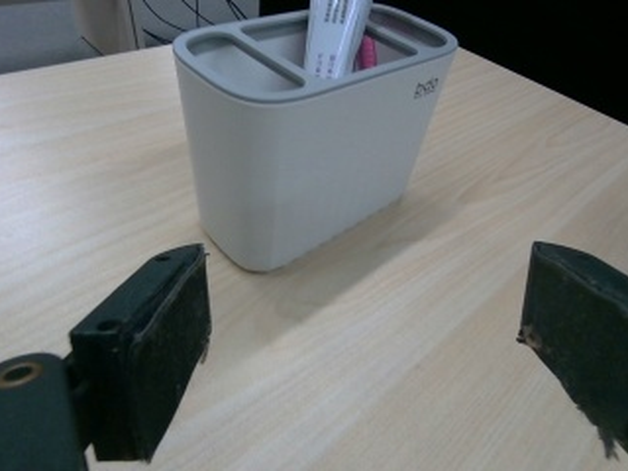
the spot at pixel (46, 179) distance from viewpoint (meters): 0.29
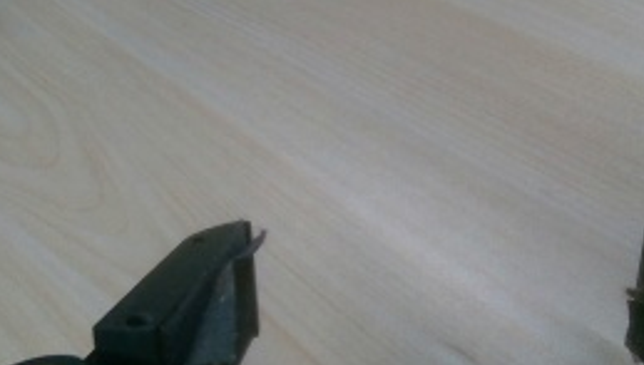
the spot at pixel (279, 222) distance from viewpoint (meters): 0.16
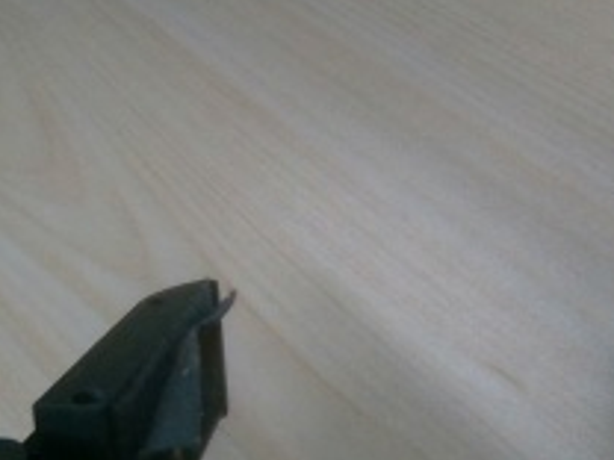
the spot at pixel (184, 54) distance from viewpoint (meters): 0.18
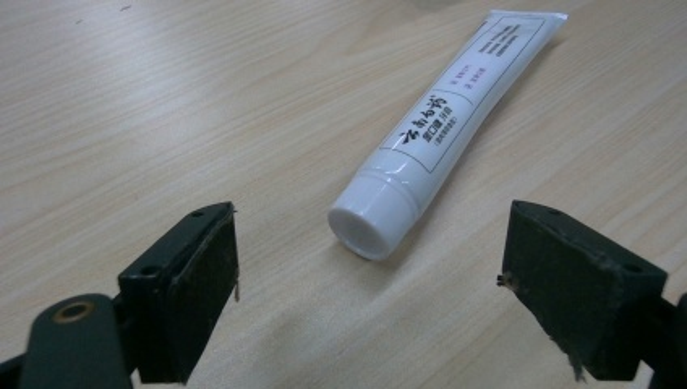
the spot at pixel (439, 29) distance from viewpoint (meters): 0.23
